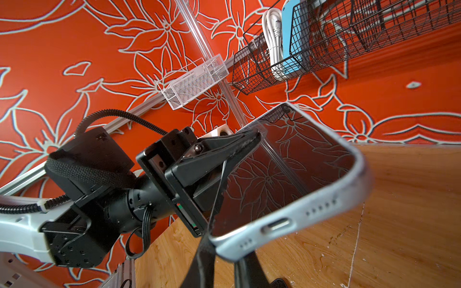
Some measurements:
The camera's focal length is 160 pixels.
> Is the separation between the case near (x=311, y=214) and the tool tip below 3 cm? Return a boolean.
False
